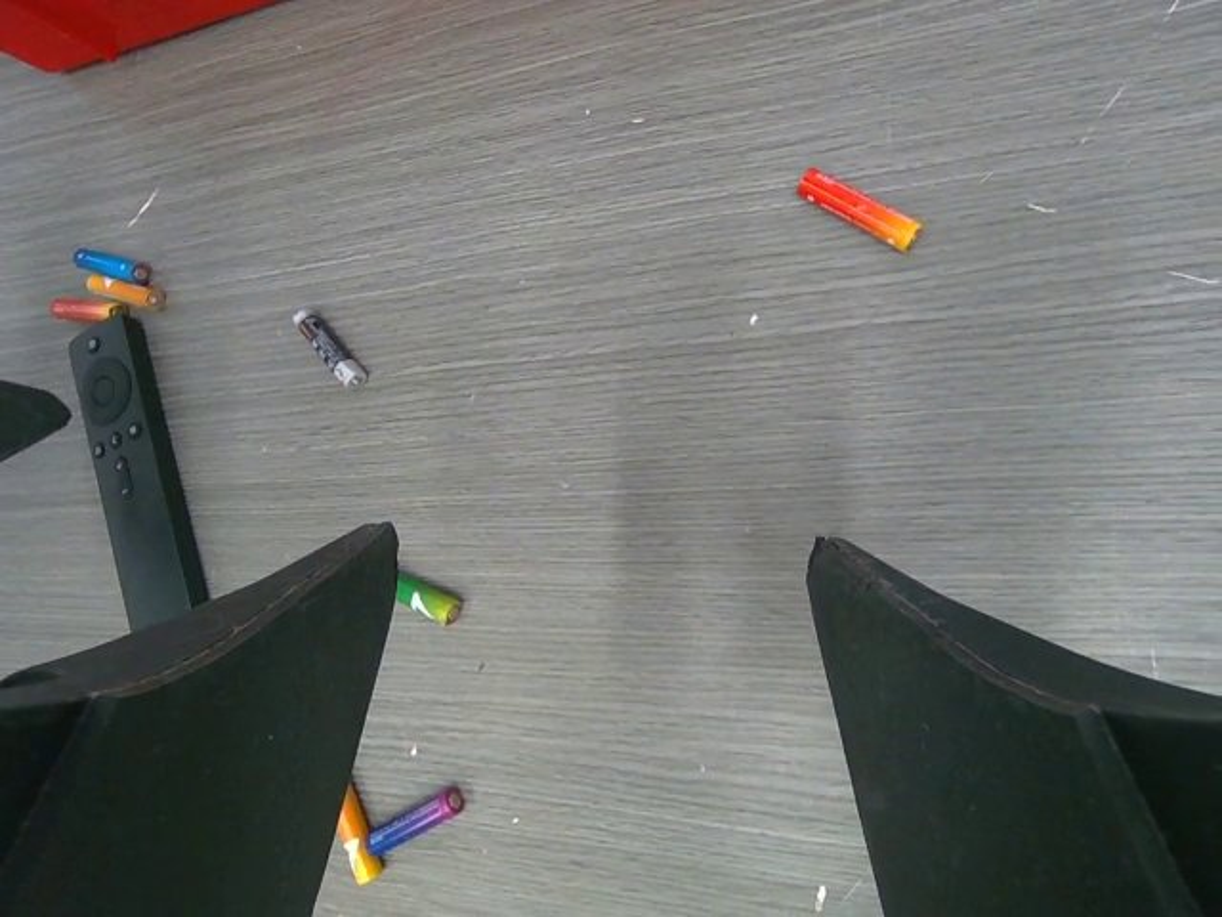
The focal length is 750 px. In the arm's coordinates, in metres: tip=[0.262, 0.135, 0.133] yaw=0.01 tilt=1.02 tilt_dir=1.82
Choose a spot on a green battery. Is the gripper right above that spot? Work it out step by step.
Green battery: at (417, 593)
Where the gripper would land: (728, 543)
Error right in the image: about -0.119 m
Error up in the image: about -0.020 m
Image right, in the arm's axes = (cos(yaw), sin(yaw)) = (cos(0.01), sin(0.01)) = (1.000, 0.010)
Image up, in the arm's axes = (-sin(yaw), cos(yaw)) = (-0.010, 1.000)
Move = error right * image right + error up * image up = -0.119 * (1.000, 0.010) + (-0.020) * (-0.010, 1.000) = (-0.119, -0.021) m
New position = tip + move = (0.262, 0.135) + (-0.119, -0.021) = (0.143, 0.114) m
Length of the move = sqrt((-0.119)^2 + (-0.021)^2) = 0.121 m
Lined up (within 0.02 m)? 0.121 >= 0.02, so no
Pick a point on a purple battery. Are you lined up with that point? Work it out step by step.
Purple battery: at (447, 803)
Where the gripper would land: (728, 543)
Error right in the image: about -0.106 m
Error up in the image: about -0.098 m
Image right, in the arm's axes = (cos(yaw), sin(yaw)) = (cos(0.01), sin(0.01)) = (1.000, 0.010)
Image up, in the arm's axes = (-sin(yaw), cos(yaw)) = (-0.010, 1.000)
Move = error right * image right + error up * image up = -0.106 * (1.000, 0.010) + (-0.098) * (-0.010, 1.000) = (-0.105, -0.099) m
New position = tip + move = (0.262, 0.135) + (-0.105, -0.099) = (0.157, 0.036) m
Length of the move = sqrt((-0.105)^2 + (-0.099)^2) = 0.144 m
Lined up (within 0.02 m)? 0.144 >= 0.02, so no
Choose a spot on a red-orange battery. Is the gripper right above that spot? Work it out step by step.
Red-orange battery: at (821, 190)
Where the gripper would land: (728, 543)
Error right in the image: about 0.034 m
Error up in the image: about 0.119 m
Image right, in the arm's axes = (cos(yaw), sin(yaw)) = (cos(0.01), sin(0.01)) = (1.000, 0.010)
Image up, in the arm's axes = (-sin(yaw), cos(yaw)) = (-0.010, 1.000)
Move = error right * image right + error up * image up = 0.034 * (1.000, 0.010) + 0.119 * (-0.010, 1.000) = (0.033, 0.119) m
New position = tip + move = (0.262, 0.135) + (0.033, 0.119) = (0.295, 0.254) m
Length of the move = sqrt(0.033^2 + 0.119^2) = 0.123 m
Lined up (within 0.02 m)? 0.123 >= 0.02, so no
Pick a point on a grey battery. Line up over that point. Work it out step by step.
Grey battery: at (312, 325)
Where the gripper would land: (728, 543)
Error right in the image: about -0.174 m
Error up in the image: about 0.090 m
Image right, in the arm's axes = (cos(yaw), sin(yaw)) = (cos(0.01), sin(0.01)) = (1.000, 0.010)
Image up, in the arm's axes = (-sin(yaw), cos(yaw)) = (-0.010, 1.000)
Move = error right * image right + error up * image up = -0.174 * (1.000, 0.010) + 0.090 * (-0.010, 1.000) = (-0.175, 0.088) m
New position = tip + move = (0.262, 0.135) + (-0.175, 0.088) = (0.087, 0.223) m
Length of the move = sqrt((-0.175)^2 + 0.088^2) = 0.196 m
Lined up before moving (within 0.02 m)? 0.196 >= 0.02, so no
